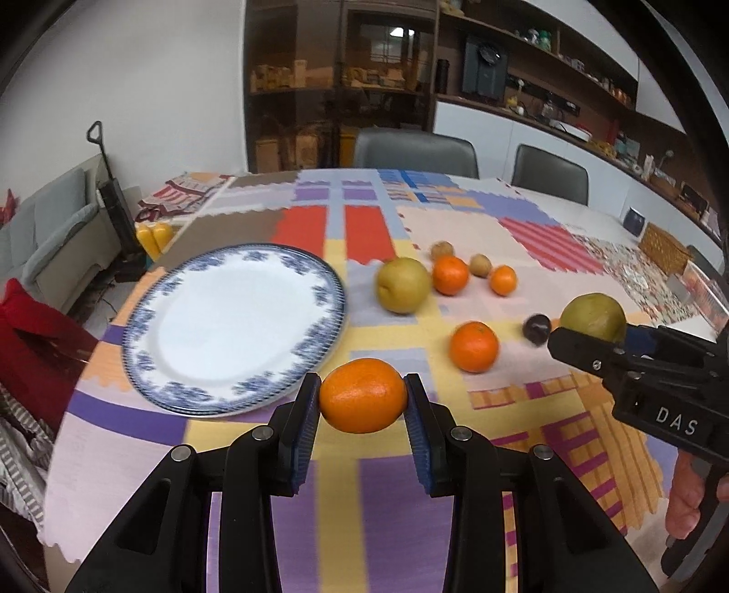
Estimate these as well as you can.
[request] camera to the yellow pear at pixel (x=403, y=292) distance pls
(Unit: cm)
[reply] It's 22.5 cm away.
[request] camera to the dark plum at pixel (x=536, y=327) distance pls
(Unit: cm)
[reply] It's 21.8 cm away.
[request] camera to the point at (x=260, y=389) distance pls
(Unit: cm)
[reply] It's 17.1 cm away.
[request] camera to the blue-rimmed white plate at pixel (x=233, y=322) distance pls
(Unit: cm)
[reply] It's 22.7 cm away.
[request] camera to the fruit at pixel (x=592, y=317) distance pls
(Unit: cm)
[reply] It's 11.9 cm away.
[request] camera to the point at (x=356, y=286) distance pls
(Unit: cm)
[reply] It's 27.8 cm away.
